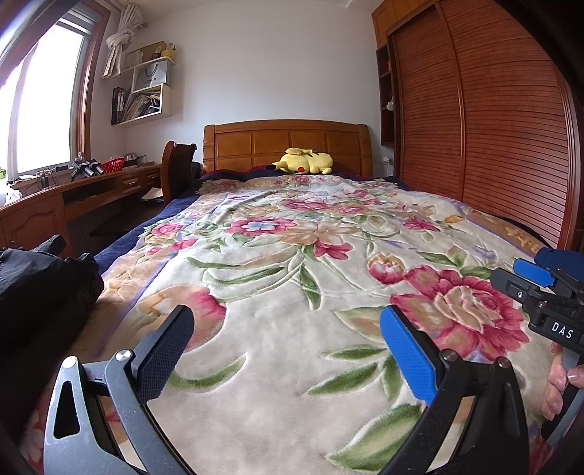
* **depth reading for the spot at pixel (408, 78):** 3.6 ft
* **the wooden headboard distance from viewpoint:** 5.5 ft
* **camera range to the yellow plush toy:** 5.0 ft
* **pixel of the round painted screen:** round painted screen not visible
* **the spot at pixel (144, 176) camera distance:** 4.7 ft
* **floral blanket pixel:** (292, 278)
